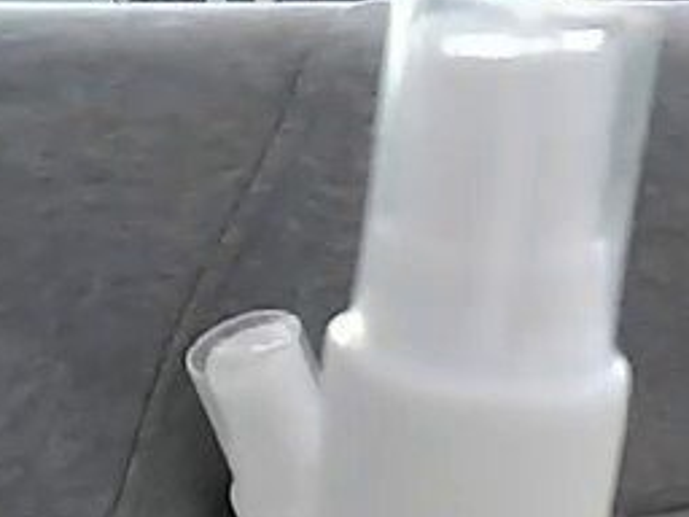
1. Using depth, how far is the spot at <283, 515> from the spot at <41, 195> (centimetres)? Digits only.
14.3
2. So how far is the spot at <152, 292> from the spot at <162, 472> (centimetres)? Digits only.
6.6
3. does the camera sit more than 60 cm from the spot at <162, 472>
Nope
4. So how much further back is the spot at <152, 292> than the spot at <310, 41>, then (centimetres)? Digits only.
4.3
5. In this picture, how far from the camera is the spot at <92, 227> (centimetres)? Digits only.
30.9
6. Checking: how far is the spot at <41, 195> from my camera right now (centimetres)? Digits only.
30.4
